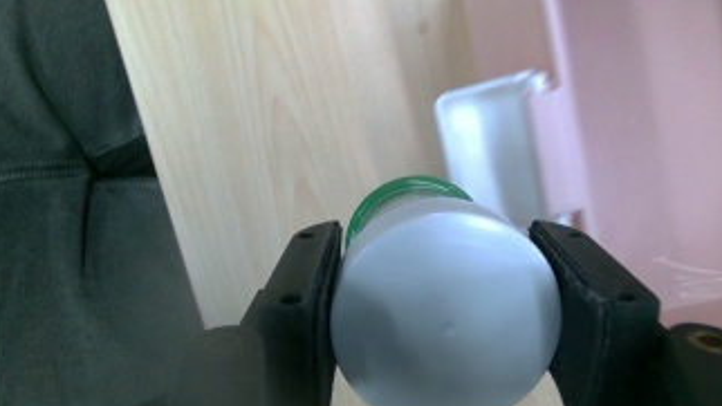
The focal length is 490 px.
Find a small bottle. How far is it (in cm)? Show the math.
Position in the image: (447, 315)
Endpoints: (337, 283), (558, 330)
Size in pixels = sqrt((558 - 337)^2 + (330 - 283)^2) = 226 px
Physical size ≈ 3.9 cm
Distance from the camera = focal length * physical size / size in pixels = 490 * 3.9 / 226 = 8.5 cm
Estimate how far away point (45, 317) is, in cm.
32.3
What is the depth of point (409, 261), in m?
0.079
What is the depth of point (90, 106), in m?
0.341
